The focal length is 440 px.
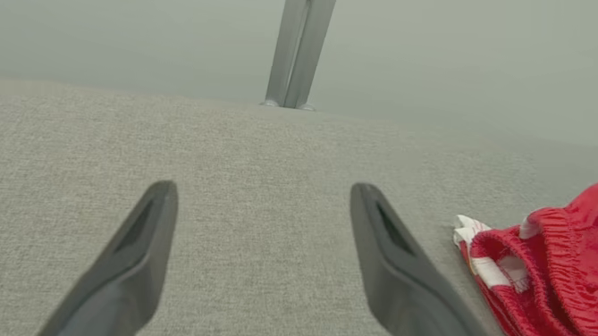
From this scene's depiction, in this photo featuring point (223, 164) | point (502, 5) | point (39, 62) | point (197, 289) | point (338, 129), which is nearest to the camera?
point (197, 289)

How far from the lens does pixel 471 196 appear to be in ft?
1.165

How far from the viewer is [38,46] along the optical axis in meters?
0.623

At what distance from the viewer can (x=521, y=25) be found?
0.764 meters

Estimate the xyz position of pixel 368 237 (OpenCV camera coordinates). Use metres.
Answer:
(0.014, 0.014, 0.092)

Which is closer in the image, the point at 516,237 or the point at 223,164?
the point at 516,237

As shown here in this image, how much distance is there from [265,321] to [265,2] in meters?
0.558

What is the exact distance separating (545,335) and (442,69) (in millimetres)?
620

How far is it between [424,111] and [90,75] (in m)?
0.583

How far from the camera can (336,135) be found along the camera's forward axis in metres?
0.396

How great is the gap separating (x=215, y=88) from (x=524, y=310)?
0.580m

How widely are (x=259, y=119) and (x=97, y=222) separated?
0.195 m

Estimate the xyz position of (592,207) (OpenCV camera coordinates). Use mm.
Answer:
(167, 23, 264)

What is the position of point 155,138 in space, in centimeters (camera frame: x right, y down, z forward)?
(-10.9, -2.3, 32.1)

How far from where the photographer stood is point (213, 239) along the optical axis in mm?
244

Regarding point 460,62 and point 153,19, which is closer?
point 153,19

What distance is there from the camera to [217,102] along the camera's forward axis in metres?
0.416

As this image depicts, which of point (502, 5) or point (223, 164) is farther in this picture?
point (502, 5)

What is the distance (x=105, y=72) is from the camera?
66.7 cm

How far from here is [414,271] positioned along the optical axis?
0.080 metres

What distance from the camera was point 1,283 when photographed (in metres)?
0.187

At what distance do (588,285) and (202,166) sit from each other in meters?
0.234

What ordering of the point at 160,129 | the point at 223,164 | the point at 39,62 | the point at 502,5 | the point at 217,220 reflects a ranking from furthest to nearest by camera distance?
the point at 502,5 → the point at 39,62 → the point at 160,129 → the point at 223,164 → the point at 217,220
